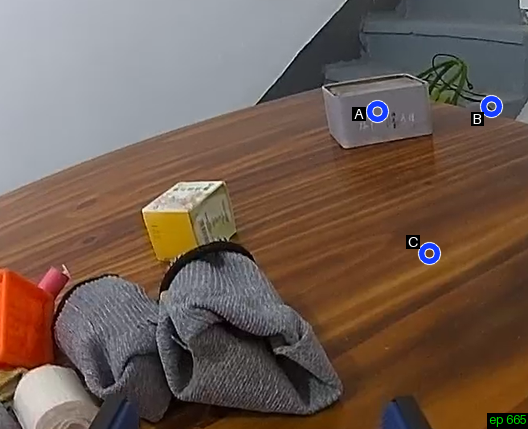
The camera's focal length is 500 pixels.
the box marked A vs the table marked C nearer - the table
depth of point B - 50.5 inches
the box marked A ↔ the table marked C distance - 9.6 inches
